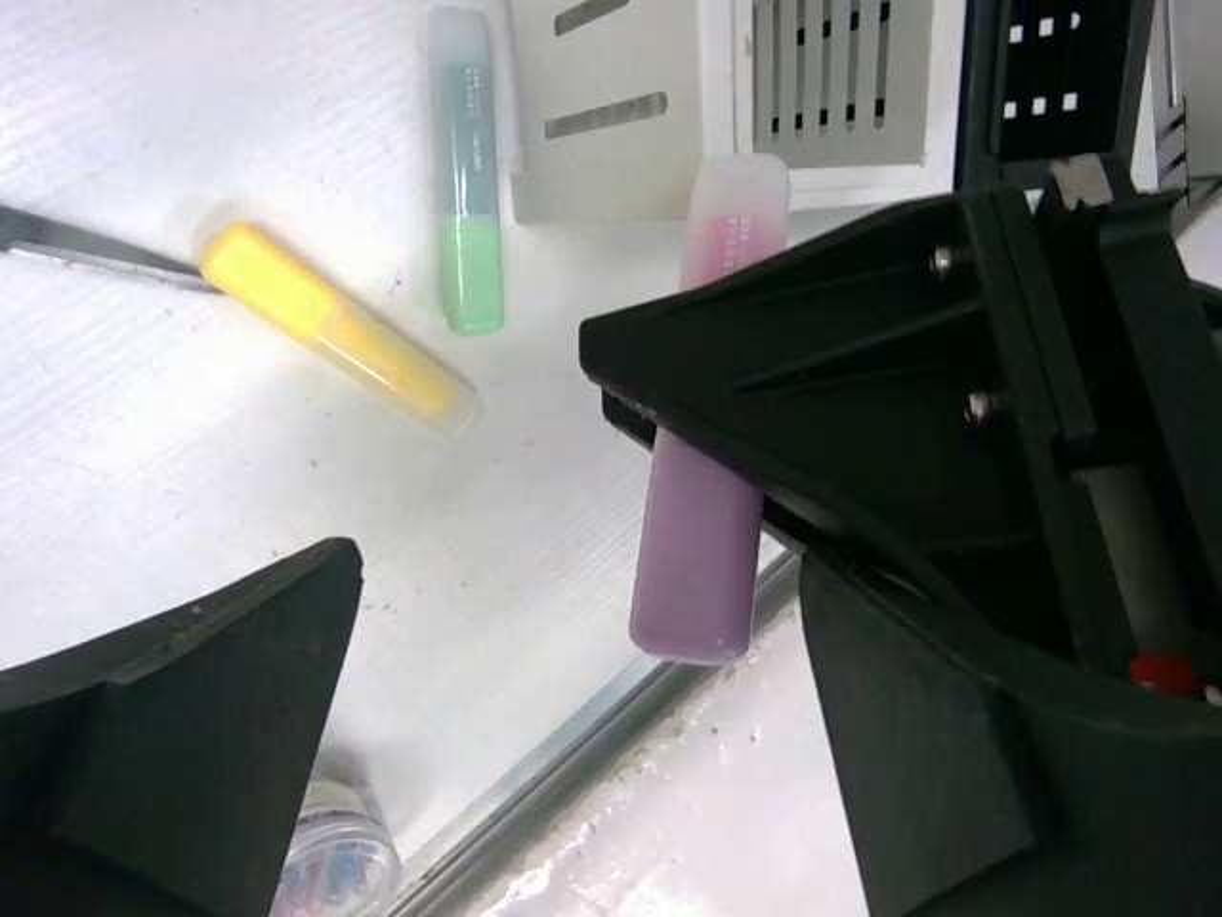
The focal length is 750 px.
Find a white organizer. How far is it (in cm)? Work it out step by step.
Position in the image: (842, 86)
Opposite edges: (522, 110), (955, 110)
Apparent size = 955 - 522 = 433 px
Actual size ≈ 15.1 cm
Distance = focal length × actual size / apparent size = 750 × 15.1 / 433 = 26.2 cm
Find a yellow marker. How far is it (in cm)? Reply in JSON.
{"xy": [249, 266], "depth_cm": 25.1}
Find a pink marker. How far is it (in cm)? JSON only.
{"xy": [694, 593], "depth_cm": 13.7}
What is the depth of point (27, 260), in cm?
23.5
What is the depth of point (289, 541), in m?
0.30
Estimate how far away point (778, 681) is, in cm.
47.3
